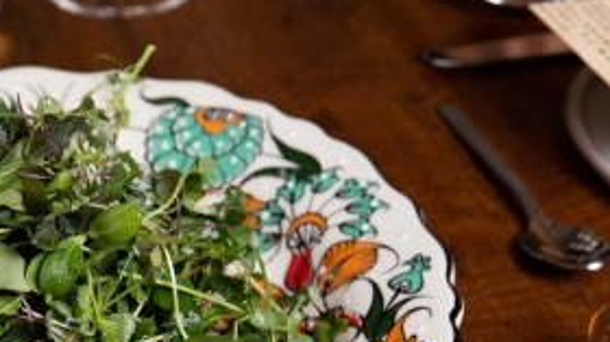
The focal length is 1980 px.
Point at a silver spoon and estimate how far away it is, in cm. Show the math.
Position in the image: (537, 225)
Endpoints: (441, 105), (589, 269)
Size in the image = √((589 - 441)² + (269 - 105)²) = 221 px
True size ≈ 9.0 cm
Distance = focal length × true size / size in the image = 1980 × 9.0 / 221 = 80.6 cm
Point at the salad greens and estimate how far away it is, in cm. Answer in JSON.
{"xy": [46, 303], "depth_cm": 69.4}
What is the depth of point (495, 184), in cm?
85.8
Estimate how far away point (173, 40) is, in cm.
96.8
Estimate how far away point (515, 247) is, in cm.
82.0
